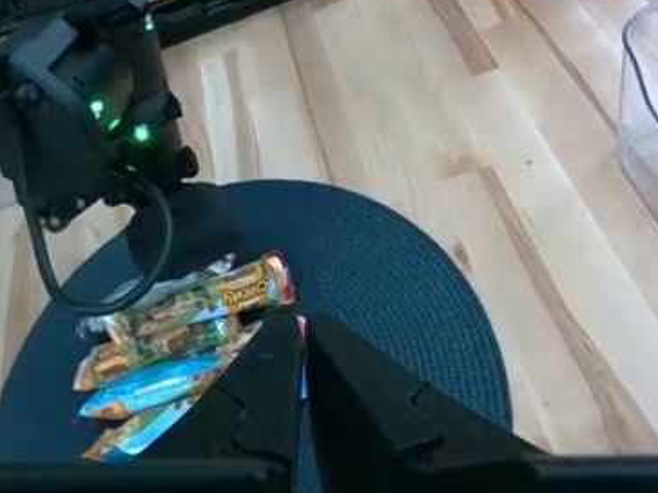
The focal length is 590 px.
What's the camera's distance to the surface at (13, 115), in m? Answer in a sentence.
The surface at (13, 115) lies at roughly 0.26 m from the camera.
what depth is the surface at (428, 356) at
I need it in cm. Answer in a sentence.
Along the camera's viewing axis, the surface at (428, 356) is 40 cm out.
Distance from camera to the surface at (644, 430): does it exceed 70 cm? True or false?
False
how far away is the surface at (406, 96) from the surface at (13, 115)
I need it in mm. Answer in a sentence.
Between the surface at (13, 115) and the surface at (406, 96), the distance is 354 mm.
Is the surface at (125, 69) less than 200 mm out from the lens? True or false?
False
